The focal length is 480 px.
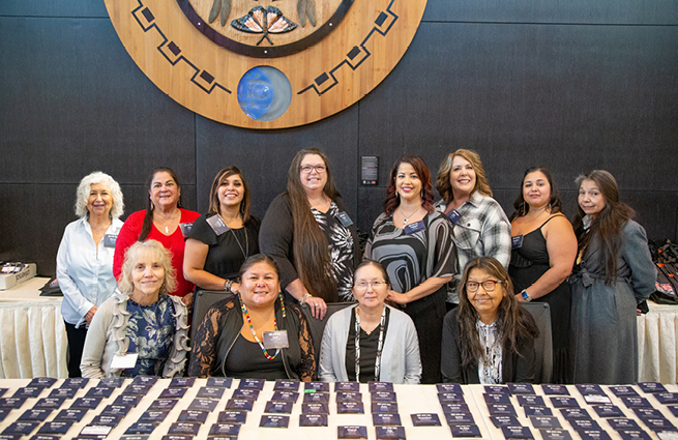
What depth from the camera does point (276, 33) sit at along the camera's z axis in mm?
3041

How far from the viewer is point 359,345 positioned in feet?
6.38

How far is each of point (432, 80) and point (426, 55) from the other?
16cm

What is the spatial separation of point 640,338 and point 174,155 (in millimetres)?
3062

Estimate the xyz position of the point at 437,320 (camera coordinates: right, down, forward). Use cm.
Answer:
(46, 47, 225)

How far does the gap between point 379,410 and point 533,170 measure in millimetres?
1570

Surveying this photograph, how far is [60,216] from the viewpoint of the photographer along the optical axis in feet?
10.7

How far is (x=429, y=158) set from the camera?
3.22 m

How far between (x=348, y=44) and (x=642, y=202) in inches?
88.8

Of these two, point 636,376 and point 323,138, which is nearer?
point 636,376

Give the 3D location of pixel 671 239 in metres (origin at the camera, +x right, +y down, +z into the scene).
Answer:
(2.29, 0.14, 3.30)

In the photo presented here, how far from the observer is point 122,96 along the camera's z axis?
3188 mm

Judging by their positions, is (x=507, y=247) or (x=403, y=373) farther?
(x=507, y=247)

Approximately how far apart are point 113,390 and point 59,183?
2240mm

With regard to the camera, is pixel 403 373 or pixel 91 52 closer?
pixel 403 373

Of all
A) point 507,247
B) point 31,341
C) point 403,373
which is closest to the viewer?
point 403,373

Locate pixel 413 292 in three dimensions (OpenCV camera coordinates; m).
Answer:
(0.33, 0.33, 2.16)

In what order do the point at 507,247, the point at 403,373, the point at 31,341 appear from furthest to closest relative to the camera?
the point at 31,341 > the point at 507,247 > the point at 403,373

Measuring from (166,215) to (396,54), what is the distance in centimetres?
175

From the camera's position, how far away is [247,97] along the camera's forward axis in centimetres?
312

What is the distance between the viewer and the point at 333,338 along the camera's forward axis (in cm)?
196

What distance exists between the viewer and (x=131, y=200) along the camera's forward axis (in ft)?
10.7

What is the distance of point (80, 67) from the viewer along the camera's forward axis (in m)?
3.17
